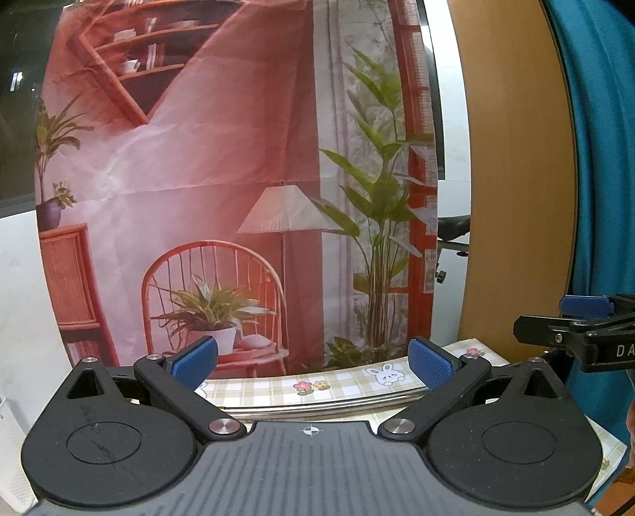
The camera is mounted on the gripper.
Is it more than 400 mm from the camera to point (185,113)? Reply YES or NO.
YES
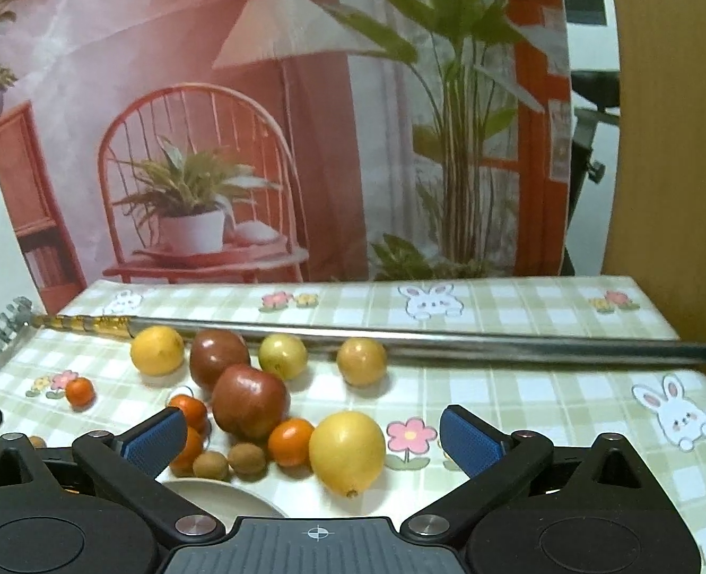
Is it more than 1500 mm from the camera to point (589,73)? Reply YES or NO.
NO
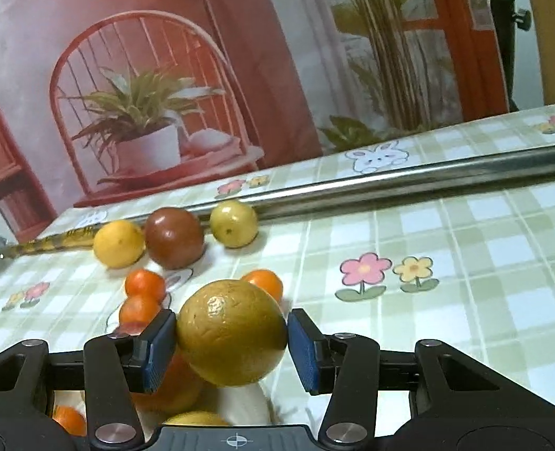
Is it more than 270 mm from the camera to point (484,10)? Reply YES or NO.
YES
